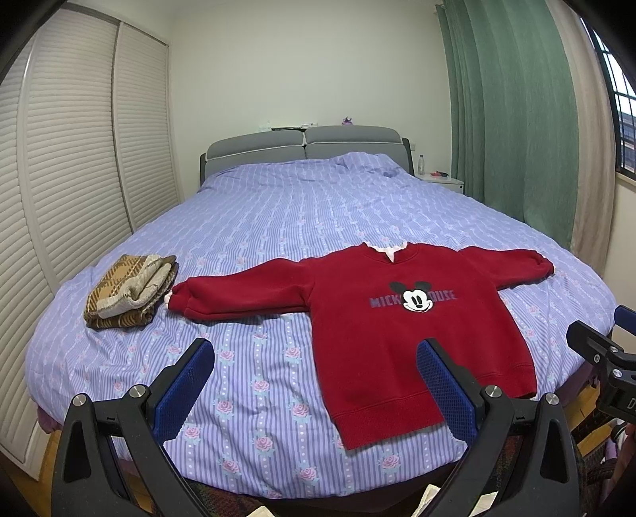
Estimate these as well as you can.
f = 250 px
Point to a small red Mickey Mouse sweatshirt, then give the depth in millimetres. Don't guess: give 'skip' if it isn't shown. column 390, row 330, 349 mm
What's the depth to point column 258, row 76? 1778 mm.
